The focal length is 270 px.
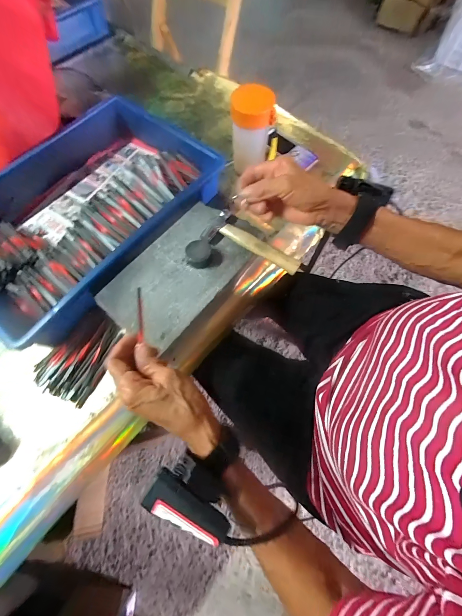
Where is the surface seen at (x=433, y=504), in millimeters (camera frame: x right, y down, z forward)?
(137, 133, 179)

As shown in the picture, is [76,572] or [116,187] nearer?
[116,187]

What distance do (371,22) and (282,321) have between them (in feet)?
7.590

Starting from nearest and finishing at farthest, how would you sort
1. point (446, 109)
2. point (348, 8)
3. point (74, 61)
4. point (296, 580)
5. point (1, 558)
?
point (296, 580)
point (1, 558)
point (74, 61)
point (446, 109)
point (348, 8)

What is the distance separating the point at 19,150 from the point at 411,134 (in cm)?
166.8

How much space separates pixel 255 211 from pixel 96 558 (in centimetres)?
97.2

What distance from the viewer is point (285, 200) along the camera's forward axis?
0.305m

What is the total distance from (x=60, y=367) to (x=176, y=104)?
619mm

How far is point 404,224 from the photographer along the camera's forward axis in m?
0.305

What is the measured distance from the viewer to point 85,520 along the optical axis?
0.630 meters

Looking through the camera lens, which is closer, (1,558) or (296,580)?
(296,580)

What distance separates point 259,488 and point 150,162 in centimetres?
49.6

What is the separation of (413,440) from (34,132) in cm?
67.0

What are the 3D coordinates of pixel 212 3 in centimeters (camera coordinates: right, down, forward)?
(-6.6, -106.7, 93.2)

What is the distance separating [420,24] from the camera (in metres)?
1.653

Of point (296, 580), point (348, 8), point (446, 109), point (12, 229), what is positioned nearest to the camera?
point (296, 580)

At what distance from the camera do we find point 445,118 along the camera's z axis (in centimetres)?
139.2

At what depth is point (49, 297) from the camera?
398 millimetres

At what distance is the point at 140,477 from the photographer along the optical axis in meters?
0.803

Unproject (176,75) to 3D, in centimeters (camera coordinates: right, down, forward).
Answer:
(-13.5, -57.4, 65.6)

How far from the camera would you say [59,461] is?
1.145ft

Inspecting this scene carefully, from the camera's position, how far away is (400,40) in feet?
5.707

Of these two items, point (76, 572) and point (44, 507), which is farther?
point (76, 572)
